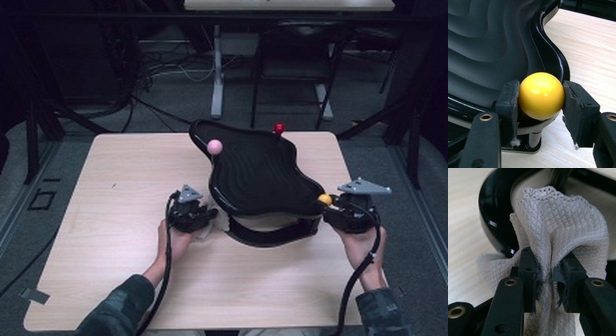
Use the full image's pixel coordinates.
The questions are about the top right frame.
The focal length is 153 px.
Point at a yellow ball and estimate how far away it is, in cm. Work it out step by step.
Position in the image: (541, 94)
Opposite edges: (541, 72), (541, 120)
Size in pixels = 120 − 72 = 48 px
Real size ≈ 3.0 cm
Depth = focal length × real size ÷ size in pixels = 153 × 3.0 ÷ 48 = 9.6 cm
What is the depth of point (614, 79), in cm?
28.9
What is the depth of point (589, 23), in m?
0.40
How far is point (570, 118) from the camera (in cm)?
8.8
